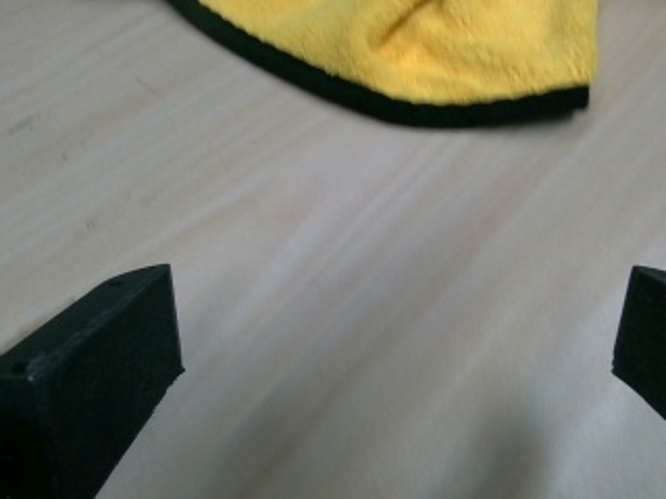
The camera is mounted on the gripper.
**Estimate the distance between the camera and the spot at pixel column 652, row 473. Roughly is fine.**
4 inches

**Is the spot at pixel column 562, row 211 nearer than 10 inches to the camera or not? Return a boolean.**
true

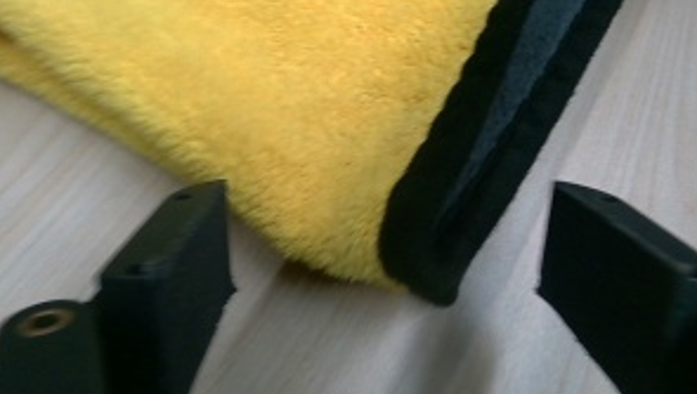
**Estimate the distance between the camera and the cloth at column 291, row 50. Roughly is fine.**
5 inches

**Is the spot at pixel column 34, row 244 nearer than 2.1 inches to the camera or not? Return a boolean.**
false

